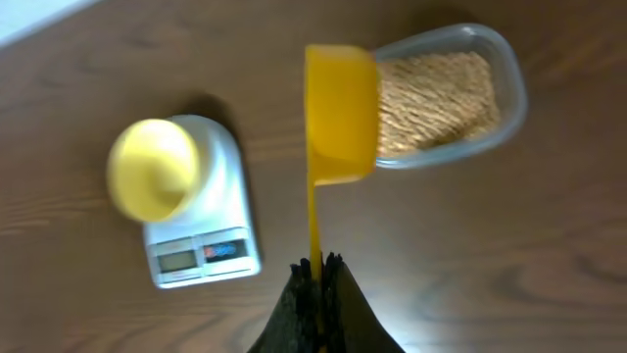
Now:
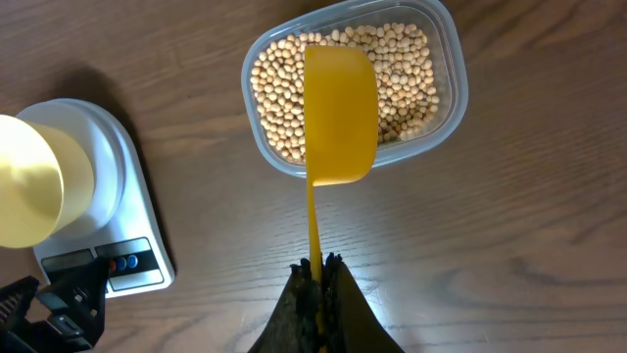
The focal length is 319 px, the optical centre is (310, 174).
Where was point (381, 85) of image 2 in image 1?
[448, 99]
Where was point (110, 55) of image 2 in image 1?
[225, 85]
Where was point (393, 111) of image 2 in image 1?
[458, 120]
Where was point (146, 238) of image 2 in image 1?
[241, 228]
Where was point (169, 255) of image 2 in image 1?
[256, 247]
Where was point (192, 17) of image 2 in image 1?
[292, 56]
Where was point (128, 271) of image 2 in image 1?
[222, 257]
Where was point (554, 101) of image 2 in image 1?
[602, 114]
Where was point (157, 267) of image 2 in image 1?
[247, 254]
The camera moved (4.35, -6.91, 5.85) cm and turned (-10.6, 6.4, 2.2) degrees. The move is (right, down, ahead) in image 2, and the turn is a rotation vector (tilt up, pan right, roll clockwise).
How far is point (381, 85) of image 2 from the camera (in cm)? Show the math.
Same point in image 1: (448, 99)
Lens distortion: small
With the camera's turn undone = (448, 99) rotated by (10.6, -6.4, -2.2) degrees = (411, 33)
Disparity in y = 33 − 85 = -52 px
Pixels from centre = 33 − 174 = -141 px
Depth = (focal length × move down − pixels from centre × move ahead) / disparity = (319 × (-6.91) − (-141) × 5.85) / (-52) = (-2204.29 − (-824.85)) / (-52) = -1379.44 / (-52) = 26.5 cm
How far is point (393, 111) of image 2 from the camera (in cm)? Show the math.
Same point in image 1: (458, 120)
Lens distortion: small
With the camera's turn undone = (458, 120) rotated by (10.6, -6.4, -2.2) degrees = (420, 55)
Disparity in y = 55 − 111 = -56 px
Pixels from centre = 55 − 174 = -119 px
Depth = (focal length × move down − pixels from centre × move ahead) / disparity = (319 × (-6.91) − (-119) × 5.85) / (-56) = (-2204.29 − (-696.15)) / (-56) = -1508.14 / (-56) = 26.9 cm
